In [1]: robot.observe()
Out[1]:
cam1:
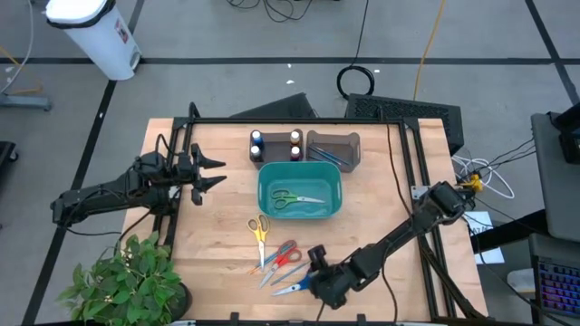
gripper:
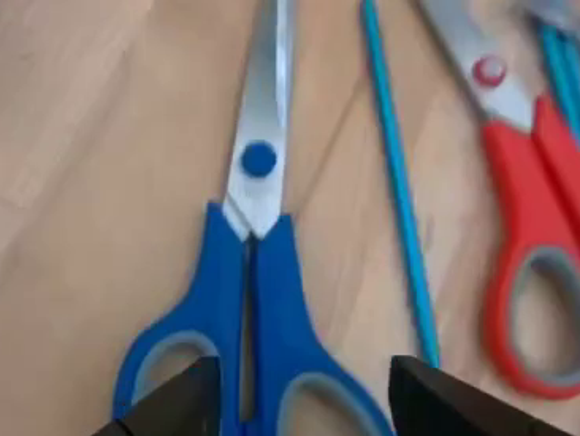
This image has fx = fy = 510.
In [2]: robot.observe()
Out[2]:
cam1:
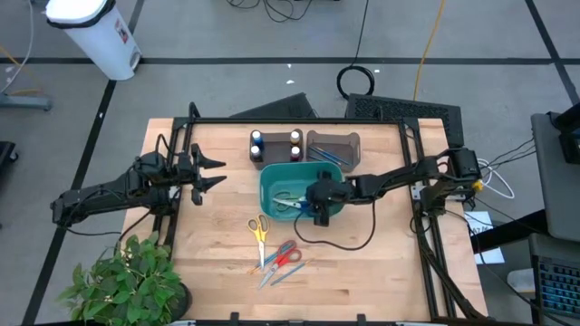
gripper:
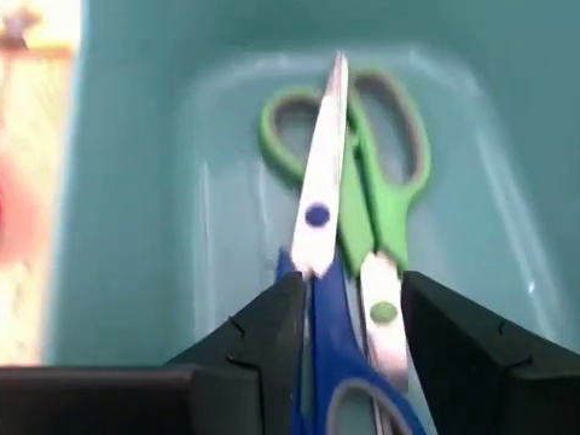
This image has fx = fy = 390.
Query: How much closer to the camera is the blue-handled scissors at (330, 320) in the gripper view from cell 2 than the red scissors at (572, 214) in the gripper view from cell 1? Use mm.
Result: 26 mm
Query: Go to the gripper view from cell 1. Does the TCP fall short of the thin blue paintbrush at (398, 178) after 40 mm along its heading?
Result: Yes
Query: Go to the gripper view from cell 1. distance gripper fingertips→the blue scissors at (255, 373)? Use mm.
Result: About 26 mm
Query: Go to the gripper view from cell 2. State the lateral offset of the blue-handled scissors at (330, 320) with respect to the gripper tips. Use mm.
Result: Left: 5 mm
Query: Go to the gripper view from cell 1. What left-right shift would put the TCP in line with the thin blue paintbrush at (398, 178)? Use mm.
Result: Right: 34 mm
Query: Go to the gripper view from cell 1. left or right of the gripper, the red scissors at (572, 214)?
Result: Right
